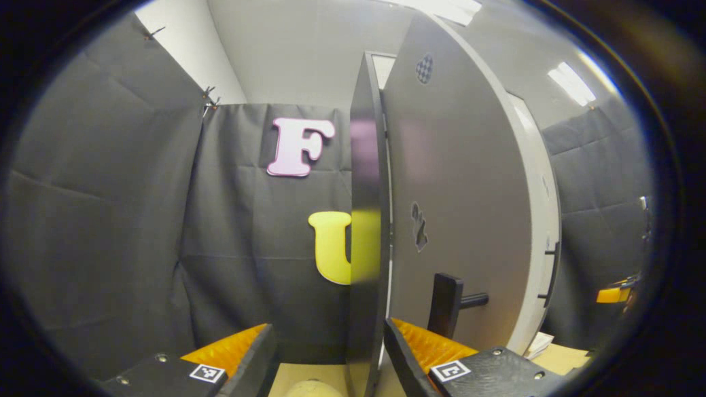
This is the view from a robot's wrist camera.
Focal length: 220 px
<question>Please compute the straight-line distance between the surface at (503, 296) and the surface at (401, 295). Answer in mm. Roughly is fine.</question>
<answer>215 mm.</answer>
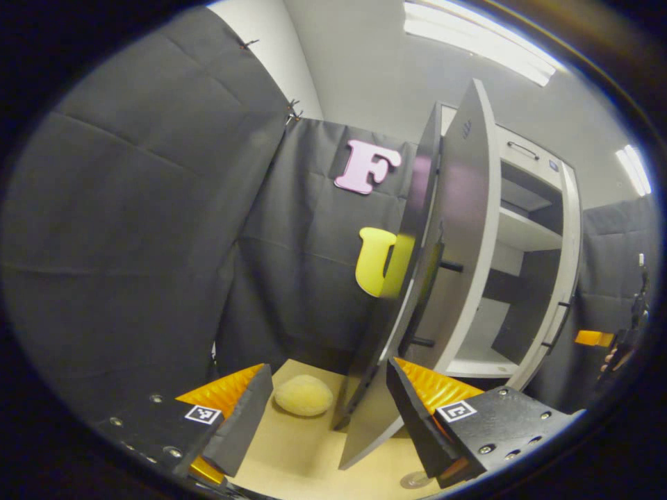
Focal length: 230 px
<question>Please compute the straight-line distance between the surface at (316, 296) and the surface at (315, 226). Answer in mm. Roughly is fine.</question>
<answer>363 mm.</answer>
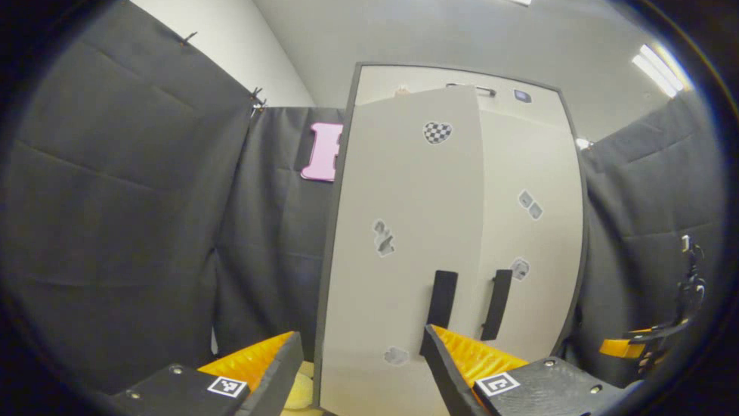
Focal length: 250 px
<question>Please compute the straight-line distance between the surface at (280, 232) and the surface at (254, 149). Answer in mm. Roughly is fine.</question>
<answer>530 mm.</answer>
